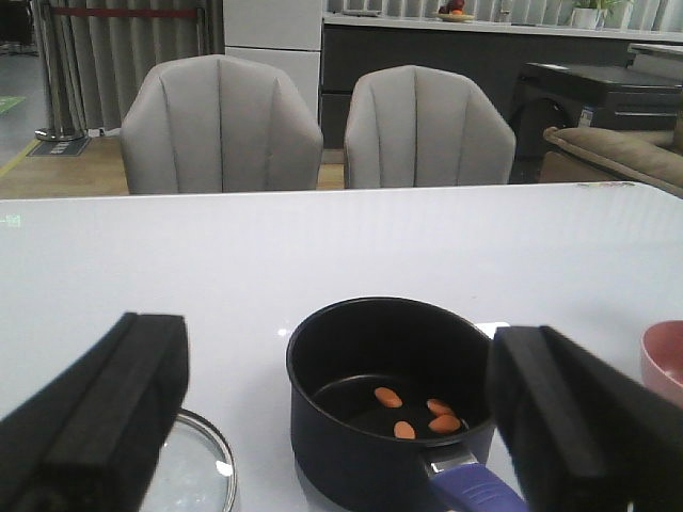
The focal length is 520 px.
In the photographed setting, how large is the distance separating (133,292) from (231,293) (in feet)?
0.37

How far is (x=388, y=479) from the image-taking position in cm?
34.2

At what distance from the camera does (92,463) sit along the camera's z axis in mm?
69

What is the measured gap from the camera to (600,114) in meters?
1.91

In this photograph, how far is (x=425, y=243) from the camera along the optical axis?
78.4 cm

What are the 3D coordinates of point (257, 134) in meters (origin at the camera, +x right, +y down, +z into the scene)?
(-0.217, -0.249, 1.339)

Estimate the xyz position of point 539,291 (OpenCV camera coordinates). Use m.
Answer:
(0.254, 0.077, 0.677)

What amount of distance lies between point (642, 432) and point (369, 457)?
0.29 m

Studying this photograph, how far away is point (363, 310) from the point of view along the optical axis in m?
0.47

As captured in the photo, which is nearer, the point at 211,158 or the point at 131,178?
the point at 131,178

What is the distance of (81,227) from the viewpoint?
76.2 cm

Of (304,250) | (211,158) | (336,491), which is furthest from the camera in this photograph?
(211,158)

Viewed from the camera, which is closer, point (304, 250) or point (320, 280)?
point (320, 280)

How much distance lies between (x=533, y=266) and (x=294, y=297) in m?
0.35

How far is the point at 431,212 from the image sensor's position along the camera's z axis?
89.7 cm

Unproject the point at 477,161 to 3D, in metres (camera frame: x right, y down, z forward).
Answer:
(0.365, -0.191, 1.419)

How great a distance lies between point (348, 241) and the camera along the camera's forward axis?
776mm

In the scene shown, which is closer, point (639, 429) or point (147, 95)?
point (639, 429)

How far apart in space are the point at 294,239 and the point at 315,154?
0.56 meters

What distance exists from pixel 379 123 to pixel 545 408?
1.34m

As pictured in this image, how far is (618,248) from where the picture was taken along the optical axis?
81.3 cm

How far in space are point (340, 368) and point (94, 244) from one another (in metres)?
0.42

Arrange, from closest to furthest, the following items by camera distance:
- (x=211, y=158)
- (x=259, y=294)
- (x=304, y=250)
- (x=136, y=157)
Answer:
(x=259, y=294) → (x=304, y=250) → (x=136, y=157) → (x=211, y=158)
